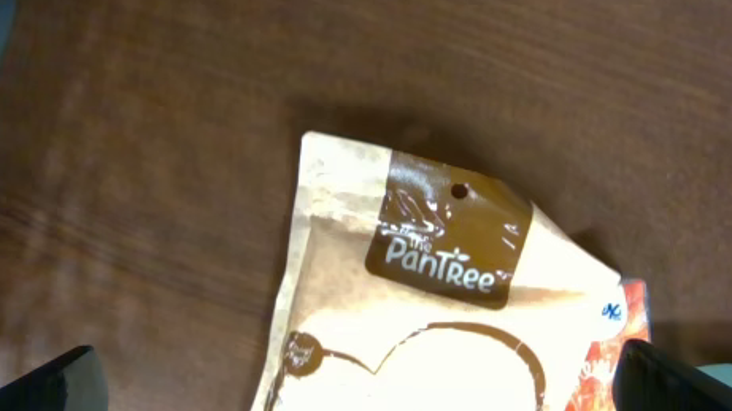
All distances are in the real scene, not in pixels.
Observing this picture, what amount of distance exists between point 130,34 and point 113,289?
0.138m

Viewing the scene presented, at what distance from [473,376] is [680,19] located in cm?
21.5

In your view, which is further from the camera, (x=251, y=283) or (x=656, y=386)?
(x=251, y=283)

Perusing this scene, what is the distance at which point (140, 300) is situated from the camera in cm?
27.5

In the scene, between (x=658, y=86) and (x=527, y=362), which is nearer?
(x=527, y=362)

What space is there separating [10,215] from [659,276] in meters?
0.348

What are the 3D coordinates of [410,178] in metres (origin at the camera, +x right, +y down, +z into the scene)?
(0.021, -0.013, 0.245)

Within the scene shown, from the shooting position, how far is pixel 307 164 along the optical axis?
0.259 metres

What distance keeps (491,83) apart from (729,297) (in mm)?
167

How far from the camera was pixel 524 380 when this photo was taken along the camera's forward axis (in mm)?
247

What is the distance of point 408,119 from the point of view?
272 mm

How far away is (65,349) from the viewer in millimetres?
276

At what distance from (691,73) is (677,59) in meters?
0.011

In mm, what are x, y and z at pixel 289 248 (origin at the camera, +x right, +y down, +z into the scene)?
(-40, 22, 268)

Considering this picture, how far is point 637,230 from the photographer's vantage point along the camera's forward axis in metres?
0.270

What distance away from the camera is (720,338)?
269 mm

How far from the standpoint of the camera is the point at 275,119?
0.274 m

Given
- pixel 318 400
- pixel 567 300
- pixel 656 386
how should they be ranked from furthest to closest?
pixel 318 400 → pixel 567 300 → pixel 656 386

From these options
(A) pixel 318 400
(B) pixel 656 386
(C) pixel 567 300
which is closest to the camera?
(B) pixel 656 386

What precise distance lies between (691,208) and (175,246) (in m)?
0.273

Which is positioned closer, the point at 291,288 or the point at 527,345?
the point at 527,345

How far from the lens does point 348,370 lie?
260mm

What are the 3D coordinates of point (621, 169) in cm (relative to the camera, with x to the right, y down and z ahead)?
(13.4, -1.9, 27.0)
